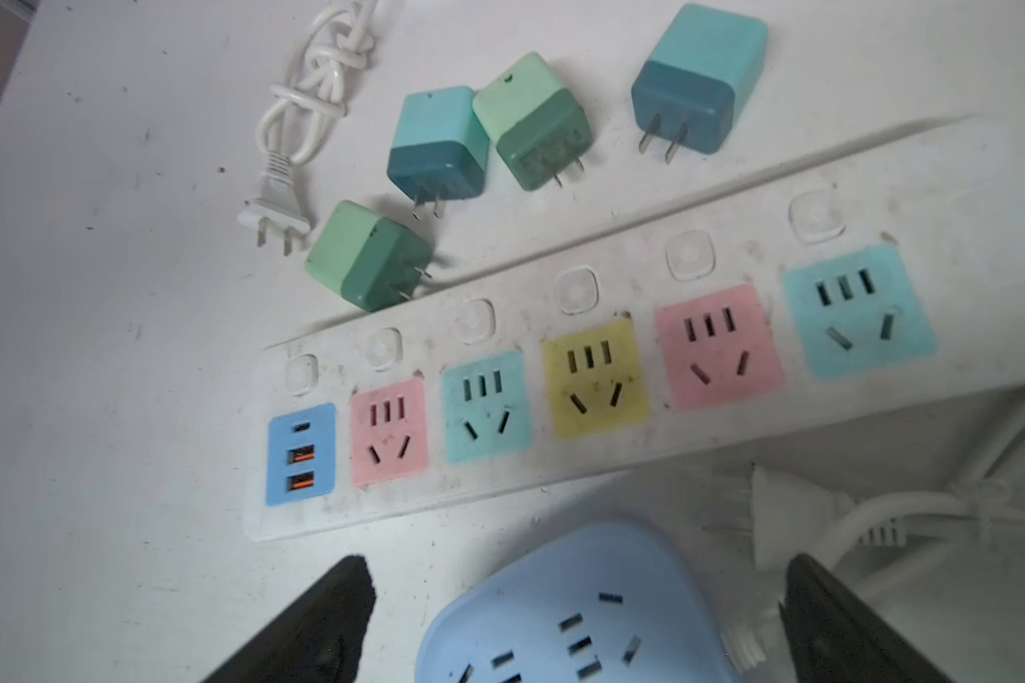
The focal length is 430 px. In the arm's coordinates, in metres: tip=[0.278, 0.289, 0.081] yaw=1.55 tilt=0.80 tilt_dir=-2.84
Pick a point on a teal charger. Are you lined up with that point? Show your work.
Teal charger: at (700, 72)
Where the gripper would land if lowered straight down: (622, 537)
Gap right in the picture ≈ 0.039 m
Gap up in the picture ≈ 0.163 m
Picture right, in the arm's axes = (cos(yaw), sin(yaw)) = (cos(1.55), sin(1.55)) = (0.021, 1.000)
Picture up, in the arm's axes = (-sin(yaw), cos(yaw)) = (-1.000, 0.021)
Move = gap right × picture right + gap up × picture up = 0.039 × (0.021, 1.000) + 0.163 × (-1.000, 0.021) = (-0.162, 0.042) m
Target = tip + move = (0.278, 0.289) + (-0.162, 0.042) = (0.116, 0.331) m
Distance to move = √((-0.162)² + 0.042²) = 0.167 m
Lined up (within 0.02 m)? 0.167 ≥ 0.02, so no
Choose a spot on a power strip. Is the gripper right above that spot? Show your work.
Power strip: at (887, 280)
Where the gripper would land if lowered straight down: (622, 537)
Gap right in the picture ≈ 0.087 m
Gap up in the picture ≈ 0.073 m
Picture right, in the arm's axes = (cos(yaw), sin(yaw)) = (cos(1.55), sin(1.55)) = (0.021, 1.000)
Picture up, in the arm's axes = (-sin(yaw), cos(yaw)) = (-1.000, 0.021)
Move = gap right × picture right + gap up × picture up = 0.087 × (0.021, 1.000) + 0.073 × (-1.000, 0.021) = (-0.071, 0.089) m
Target = tip + move = (0.278, 0.289) + (-0.071, 0.089) = (0.207, 0.378) m
Distance to move = √((-0.071)² + 0.089²) = 0.114 m
Lined up (within 0.02 m)? 0.114 ≥ 0.02, so no
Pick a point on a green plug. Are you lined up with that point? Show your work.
Green plug: at (368, 259)
Where the gripper would land if lowered straight down: (622, 537)
Gap right in the picture ≈ -0.112 m
Gap up in the picture ≈ 0.107 m
Picture right, in the arm's axes = (cos(yaw), sin(yaw)) = (cos(1.55), sin(1.55)) = (0.021, 1.000)
Picture up, in the arm's axes = (-sin(yaw), cos(yaw)) = (-1.000, 0.021)
Move = gap right × picture right + gap up × picture up = -0.112 × (0.021, 1.000) + 0.107 × (-1.000, 0.021) = (-0.109, -0.110) m
Target = tip + move = (0.278, 0.289) + (-0.109, -0.110) = (0.169, 0.179) m
Distance to move = √((-0.109)² + (-0.110)²) = 0.155 m
Lined up (within 0.02 m)? 0.155 ≥ 0.02, so no
